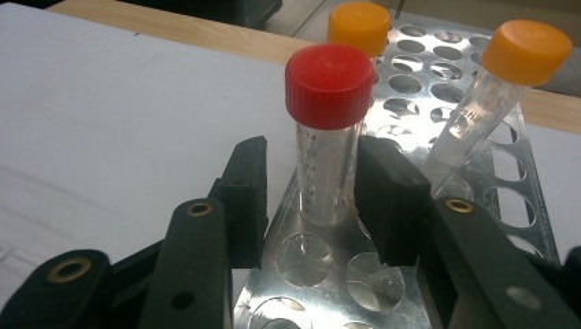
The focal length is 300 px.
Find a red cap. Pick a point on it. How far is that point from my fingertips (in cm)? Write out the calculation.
Where the fingertips would meet: at (313, 187), depth ≈ 11.2 cm
Red cap: at (329, 69), depth ≈ 6.0 cm
Forward = object depth − fingertip depth = 6.0 − 11.2 = -5.2 cm
Right of the fingertips ≈ -0.1 cm
Down from the fingertips ≈ -2.8 cm
Total distance = √(forward² + right² + down²) = √((-5.2)² + (-0.1)² + (-2.8)²) = 5.9 cm
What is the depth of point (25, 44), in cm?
31.8
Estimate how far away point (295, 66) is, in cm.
6.1
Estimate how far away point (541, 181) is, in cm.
22.2
